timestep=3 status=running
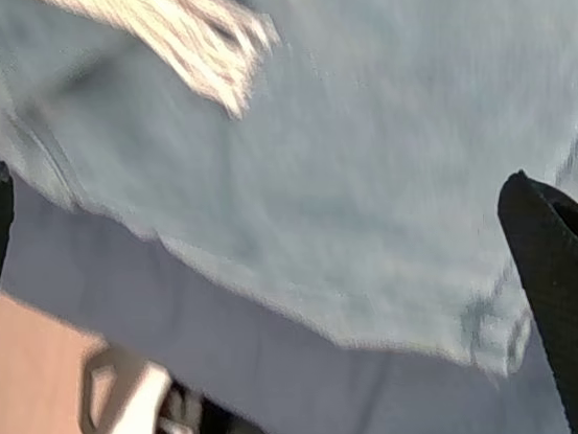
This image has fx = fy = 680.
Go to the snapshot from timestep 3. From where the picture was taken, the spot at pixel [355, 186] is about 12.0in away.
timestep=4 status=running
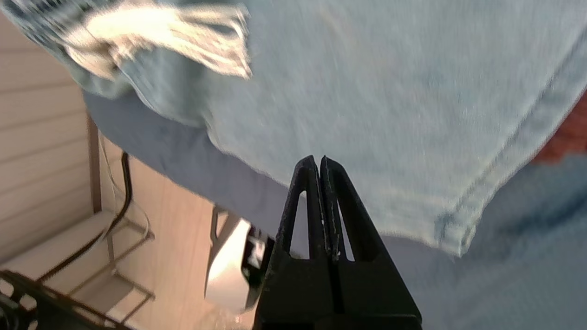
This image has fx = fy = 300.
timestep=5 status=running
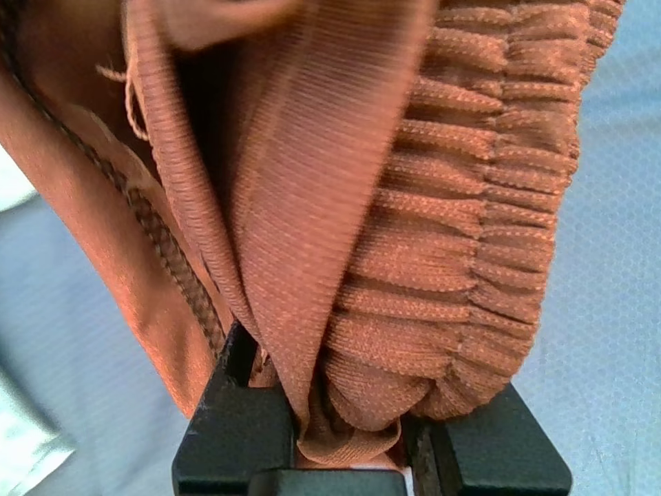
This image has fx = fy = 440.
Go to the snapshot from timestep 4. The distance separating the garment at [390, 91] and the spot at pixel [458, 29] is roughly 2.0in.
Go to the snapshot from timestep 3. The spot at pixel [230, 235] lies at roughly 12.5in from the camera.
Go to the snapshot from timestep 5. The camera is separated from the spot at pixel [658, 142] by 10.5in.
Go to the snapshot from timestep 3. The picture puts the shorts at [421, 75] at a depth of 10.7in.
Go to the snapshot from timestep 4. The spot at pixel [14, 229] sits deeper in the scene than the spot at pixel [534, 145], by 39.5in.
